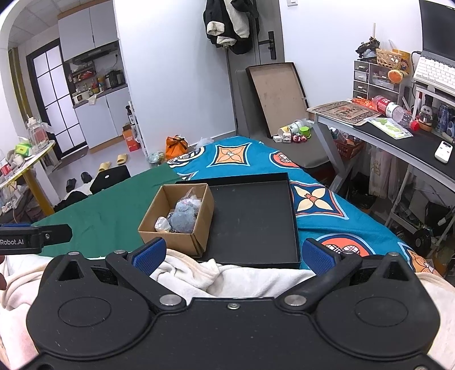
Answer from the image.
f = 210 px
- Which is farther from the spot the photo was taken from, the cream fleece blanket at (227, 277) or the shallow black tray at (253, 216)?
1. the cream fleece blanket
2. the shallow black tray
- 2
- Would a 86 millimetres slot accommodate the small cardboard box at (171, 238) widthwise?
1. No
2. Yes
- 1
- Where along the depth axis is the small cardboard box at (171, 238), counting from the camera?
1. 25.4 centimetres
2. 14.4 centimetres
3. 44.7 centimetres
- 3
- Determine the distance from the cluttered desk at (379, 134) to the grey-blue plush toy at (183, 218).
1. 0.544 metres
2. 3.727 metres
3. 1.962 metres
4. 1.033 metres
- 1
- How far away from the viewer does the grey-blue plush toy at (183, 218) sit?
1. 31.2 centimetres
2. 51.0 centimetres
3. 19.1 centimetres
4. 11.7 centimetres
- 2
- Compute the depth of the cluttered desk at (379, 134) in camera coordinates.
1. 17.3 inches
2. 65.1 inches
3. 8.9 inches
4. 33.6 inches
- 1
